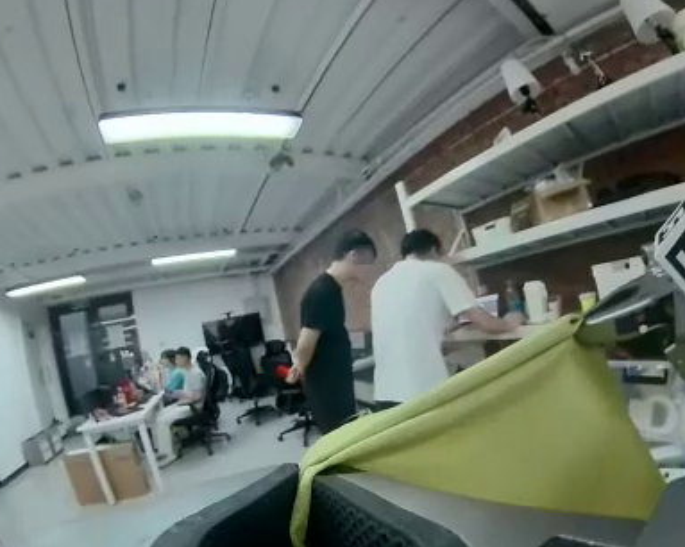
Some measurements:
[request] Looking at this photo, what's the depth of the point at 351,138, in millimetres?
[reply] 2579 mm.
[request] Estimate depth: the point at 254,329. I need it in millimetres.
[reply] 4384 mm.
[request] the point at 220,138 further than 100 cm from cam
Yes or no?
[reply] Yes.
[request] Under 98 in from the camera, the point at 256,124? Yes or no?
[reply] Yes.
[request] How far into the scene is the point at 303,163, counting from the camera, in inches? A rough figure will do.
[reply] 103 in.
